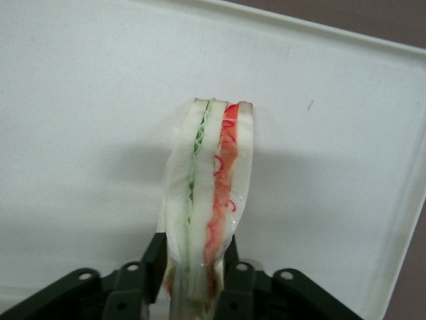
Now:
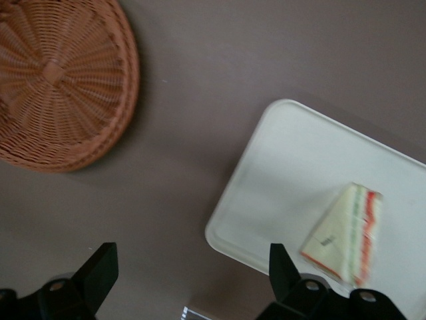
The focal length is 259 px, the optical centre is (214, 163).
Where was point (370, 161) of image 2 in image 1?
[212, 48]
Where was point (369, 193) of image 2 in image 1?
[229, 107]
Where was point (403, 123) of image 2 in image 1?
out of view
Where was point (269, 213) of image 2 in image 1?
[72, 205]
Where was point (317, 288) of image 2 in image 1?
on the gripper
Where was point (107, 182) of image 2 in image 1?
out of view
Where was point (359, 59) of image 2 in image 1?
out of view
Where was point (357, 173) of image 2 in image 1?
[198, 77]
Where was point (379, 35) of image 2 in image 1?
out of view
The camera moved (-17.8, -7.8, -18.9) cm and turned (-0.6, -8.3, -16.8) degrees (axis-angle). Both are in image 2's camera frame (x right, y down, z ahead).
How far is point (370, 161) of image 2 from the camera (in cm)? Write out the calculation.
In image 1: (212, 48)
Lens distortion: small
Without the rotation = (212, 48) rotated by (0.6, 8.3, 16.8) degrees = (284, 53)
Shift in y = 53 - 161 = -108 px
Pixels from centre = 53 - 163 = -110 px
Depth = (focal length * move down - pixels from centre * move ahead) / shift = (259 * (-7.8) - (-110) * (-18.9)) / (-108) = (-2020.2 - 2079) / (-108) = -4099.2 / (-108) = 38.0 cm
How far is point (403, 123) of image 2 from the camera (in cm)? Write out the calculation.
In image 1: out of view, so can't triangulate
Estimated depth ~ 36.4 cm
